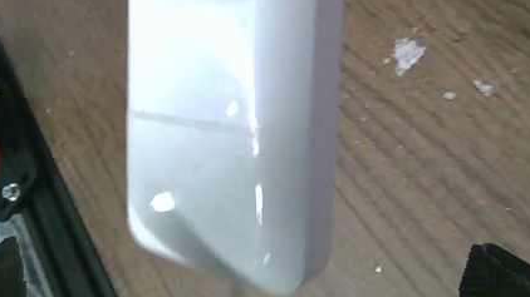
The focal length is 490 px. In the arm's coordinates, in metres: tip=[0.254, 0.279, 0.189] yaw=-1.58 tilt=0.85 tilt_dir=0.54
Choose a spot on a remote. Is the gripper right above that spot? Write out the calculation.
Remote: pixel (230, 48)
Going straight down, the gripper lands at: (283, 270)
Offset right in the image ≈ -0.002 m
Offset up in the image ≈ 0.044 m
Image right, in the arm's axes = (cos(yaw), sin(yaw)) = (cos(-1.58), sin(-1.58)) = (-0.009, -1.000)
Image up, in the arm's axes = (-sin(yaw), cos(yaw)) = (1.000, -0.009)
Move = offset right × image right + offset up × image up = -0.002 × (-0.009, -1.000) + 0.044 × (1.000, -0.009) = (0.044, 0.002) m
New position = tip + move = (0.254, 0.279) + (0.044, 0.002) = (0.298, 0.281) m
Distance to move = √(0.044² + 0.002²) = 0.044 m
Lined up (within 0.02 m)? 0.044 ≥ 0.02, so no
